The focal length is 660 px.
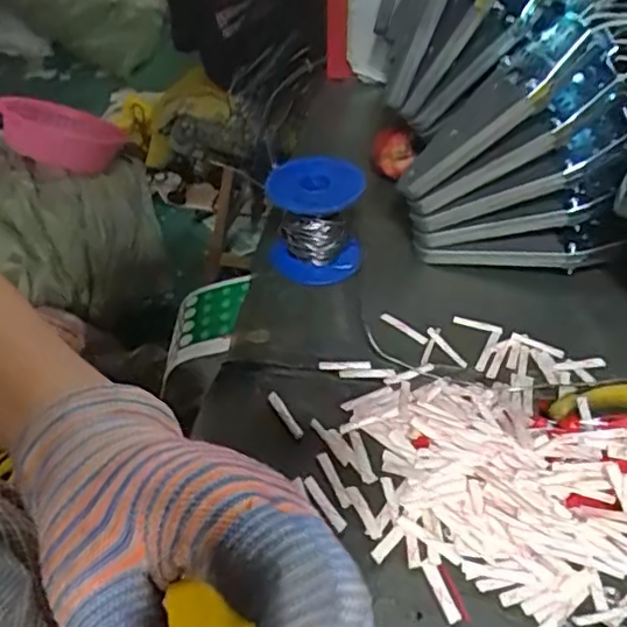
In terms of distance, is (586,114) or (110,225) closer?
(586,114)

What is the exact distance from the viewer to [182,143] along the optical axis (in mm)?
1199

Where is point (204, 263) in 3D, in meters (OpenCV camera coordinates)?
(-0.286, -0.130, 1.729)

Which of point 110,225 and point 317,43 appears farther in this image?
point 110,225

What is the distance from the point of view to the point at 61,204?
1.462m

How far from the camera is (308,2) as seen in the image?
656 millimetres

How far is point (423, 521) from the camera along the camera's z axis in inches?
11.97

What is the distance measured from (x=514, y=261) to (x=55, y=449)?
327 mm

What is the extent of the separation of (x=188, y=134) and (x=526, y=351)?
3.011 feet

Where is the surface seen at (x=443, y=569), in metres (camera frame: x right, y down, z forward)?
(0.057, 0.112, 0.290)

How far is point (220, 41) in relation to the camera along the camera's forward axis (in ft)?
3.363

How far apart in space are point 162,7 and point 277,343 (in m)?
2.574

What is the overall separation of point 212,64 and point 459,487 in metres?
0.961

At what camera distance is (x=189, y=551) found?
0.170 meters

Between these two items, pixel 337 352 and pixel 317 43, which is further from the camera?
pixel 317 43

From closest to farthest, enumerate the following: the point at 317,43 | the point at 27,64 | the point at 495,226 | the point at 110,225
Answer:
the point at 495,226 < the point at 317,43 < the point at 110,225 < the point at 27,64

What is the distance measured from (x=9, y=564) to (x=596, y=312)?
14.40 inches

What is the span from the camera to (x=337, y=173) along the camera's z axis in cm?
42.5

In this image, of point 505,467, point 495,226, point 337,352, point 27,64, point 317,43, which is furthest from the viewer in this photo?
point 27,64

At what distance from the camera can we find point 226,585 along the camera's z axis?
0.164 m

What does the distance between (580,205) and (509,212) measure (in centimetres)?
4.3

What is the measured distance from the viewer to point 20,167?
5.072 feet

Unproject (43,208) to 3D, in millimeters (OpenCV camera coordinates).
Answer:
(-603, -236, 1473)
